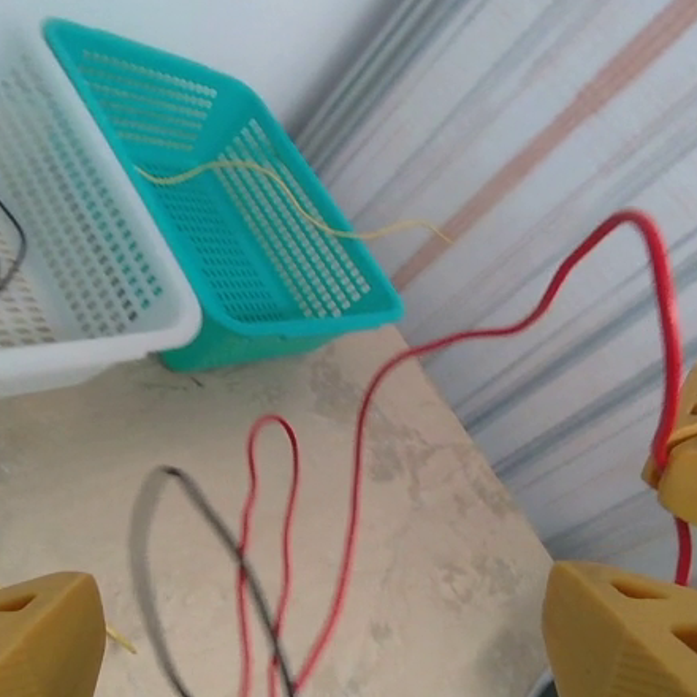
Input: Fingertips to the white basket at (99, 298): how far? Roughly is fine.
Output: 403 mm
